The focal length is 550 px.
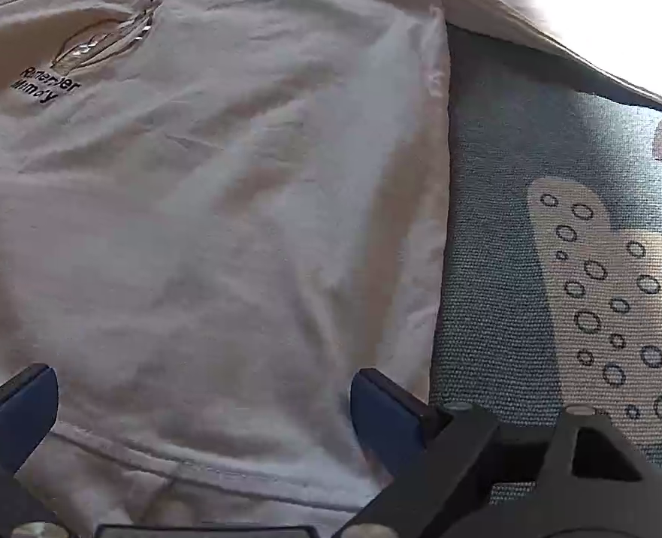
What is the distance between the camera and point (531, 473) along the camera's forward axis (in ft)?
0.281

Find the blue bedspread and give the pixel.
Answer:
(602, 151)

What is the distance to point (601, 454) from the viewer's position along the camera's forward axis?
8.2 centimetres

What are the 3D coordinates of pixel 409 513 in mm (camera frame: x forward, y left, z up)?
(68, -11, -31)

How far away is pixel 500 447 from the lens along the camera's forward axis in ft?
0.283

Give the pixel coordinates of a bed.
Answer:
[564,121]

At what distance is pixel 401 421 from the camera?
0.113m

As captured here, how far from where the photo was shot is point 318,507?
0.147 meters

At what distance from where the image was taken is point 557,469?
0.244ft

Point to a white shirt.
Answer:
[166, 181]

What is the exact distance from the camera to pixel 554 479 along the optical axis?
2.83 inches

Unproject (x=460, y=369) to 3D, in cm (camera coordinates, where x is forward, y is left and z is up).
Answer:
(18.0, -4.3, -3.2)

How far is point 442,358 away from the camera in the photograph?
0.183 metres

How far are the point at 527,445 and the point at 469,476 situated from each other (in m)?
0.015
